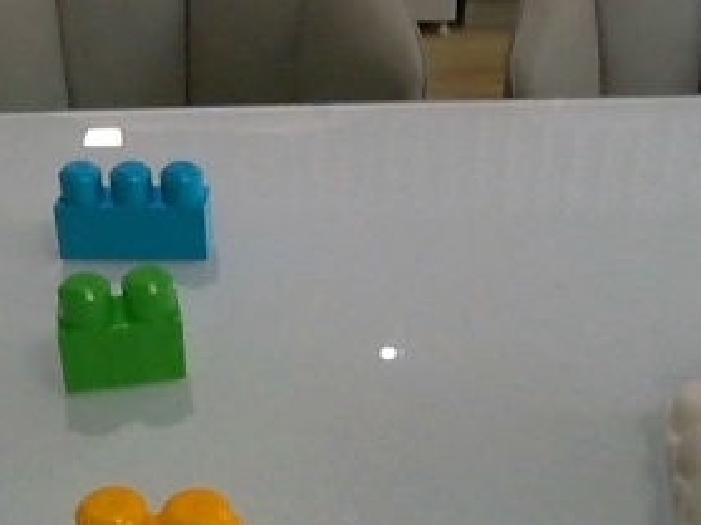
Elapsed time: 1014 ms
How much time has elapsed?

The elapsed time is 1014 ms.

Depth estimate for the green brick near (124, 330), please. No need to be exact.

About 51cm

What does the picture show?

It shows a few colourful toy bricks on a shiny white table with greyish seats behind it.

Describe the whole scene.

Blue, green and orange toy bricks stand along the left side of a glossy white table. A pale, bumpy object is partly visible at the right edge. Behind the table are greyish seats, with a bit of brown floor showing between them.

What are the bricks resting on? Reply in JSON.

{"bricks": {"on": "white table"}}

